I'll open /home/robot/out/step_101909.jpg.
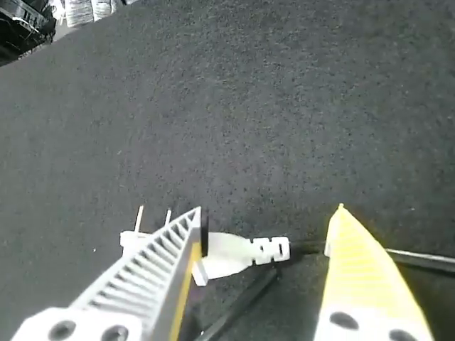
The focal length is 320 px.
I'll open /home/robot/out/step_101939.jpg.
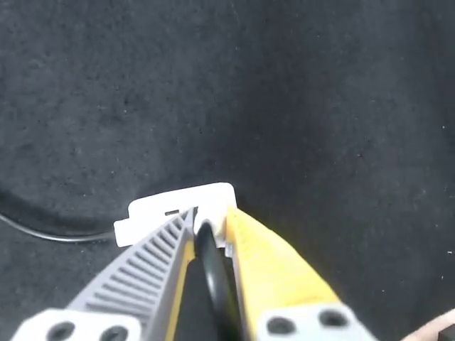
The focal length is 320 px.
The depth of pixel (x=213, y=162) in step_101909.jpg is 0.146 meters.
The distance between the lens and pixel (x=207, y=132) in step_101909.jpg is 0.151 meters.
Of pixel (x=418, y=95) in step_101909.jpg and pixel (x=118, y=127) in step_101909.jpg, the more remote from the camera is pixel (x=118, y=127) in step_101909.jpg.
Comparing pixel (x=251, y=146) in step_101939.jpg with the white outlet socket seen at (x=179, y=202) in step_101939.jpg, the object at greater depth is pixel (x=251, y=146) in step_101939.jpg.
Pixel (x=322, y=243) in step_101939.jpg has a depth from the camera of 0.183 meters.
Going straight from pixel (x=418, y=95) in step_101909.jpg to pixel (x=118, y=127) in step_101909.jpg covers 0.140 meters.
